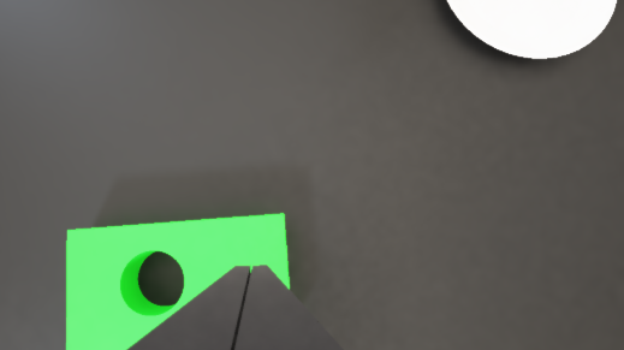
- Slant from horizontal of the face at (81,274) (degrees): 0 degrees
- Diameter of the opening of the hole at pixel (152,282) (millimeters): 35 millimeters
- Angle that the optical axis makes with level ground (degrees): 79 degrees
